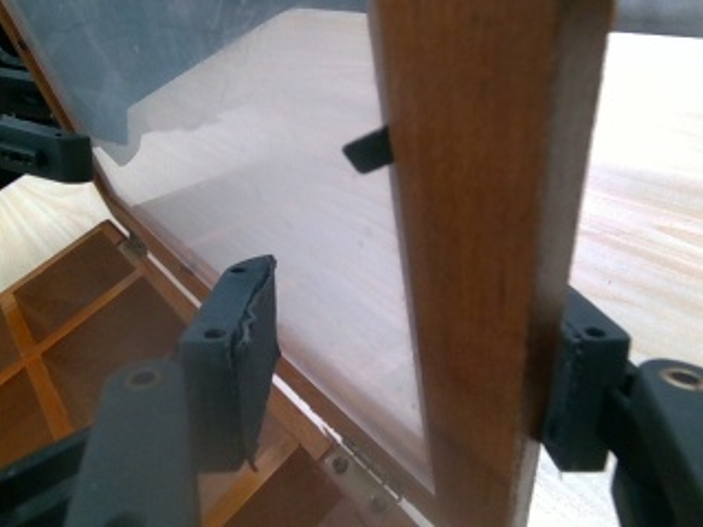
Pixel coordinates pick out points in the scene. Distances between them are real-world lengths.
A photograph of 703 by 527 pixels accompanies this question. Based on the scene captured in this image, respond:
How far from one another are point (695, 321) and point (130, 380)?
0.213 metres

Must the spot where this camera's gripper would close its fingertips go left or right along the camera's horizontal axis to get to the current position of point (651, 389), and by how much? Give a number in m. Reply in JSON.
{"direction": "right", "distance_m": 0.035}

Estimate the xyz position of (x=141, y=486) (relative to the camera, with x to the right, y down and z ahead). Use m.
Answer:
(-0.021, 0.022, 0.047)

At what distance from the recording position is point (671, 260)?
0.216 metres

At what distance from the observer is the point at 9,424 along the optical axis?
0.668 feet

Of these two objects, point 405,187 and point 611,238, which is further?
point 611,238

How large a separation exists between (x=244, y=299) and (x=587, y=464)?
0.062m

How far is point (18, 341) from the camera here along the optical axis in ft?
0.716

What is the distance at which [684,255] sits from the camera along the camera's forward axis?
0.216 m

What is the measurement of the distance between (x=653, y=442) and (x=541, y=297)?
0.025 metres

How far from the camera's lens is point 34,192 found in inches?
17.81

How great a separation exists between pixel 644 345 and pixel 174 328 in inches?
8.09

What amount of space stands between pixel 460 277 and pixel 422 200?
11 mm

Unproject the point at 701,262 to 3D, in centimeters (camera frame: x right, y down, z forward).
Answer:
(15.3, 0.0, 21.1)

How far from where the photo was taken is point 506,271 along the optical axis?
57 millimetres

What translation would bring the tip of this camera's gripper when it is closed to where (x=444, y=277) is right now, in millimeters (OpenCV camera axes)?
(7, -4, -47)

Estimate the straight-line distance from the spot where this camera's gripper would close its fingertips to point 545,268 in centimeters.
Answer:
6.0

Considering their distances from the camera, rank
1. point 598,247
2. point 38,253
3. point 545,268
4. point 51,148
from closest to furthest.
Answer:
1. point 545,268
2. point 51,148
3. point 598,247
4. point 38,253

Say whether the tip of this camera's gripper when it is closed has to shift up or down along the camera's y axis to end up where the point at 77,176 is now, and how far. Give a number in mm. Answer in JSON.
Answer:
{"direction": "up", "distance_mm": 45}

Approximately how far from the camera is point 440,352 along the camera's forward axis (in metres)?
0.075

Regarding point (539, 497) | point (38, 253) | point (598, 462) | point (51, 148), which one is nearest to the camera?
point (598, 462)

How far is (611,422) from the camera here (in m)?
0.073

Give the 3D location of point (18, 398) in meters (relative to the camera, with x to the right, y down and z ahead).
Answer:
(-0.147, 0.060, 0.205)

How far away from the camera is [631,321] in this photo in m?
0.201

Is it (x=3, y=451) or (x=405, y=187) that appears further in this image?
(x=3, y=451)

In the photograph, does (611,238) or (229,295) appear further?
(611,238)

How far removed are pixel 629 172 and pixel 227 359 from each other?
0.260 m
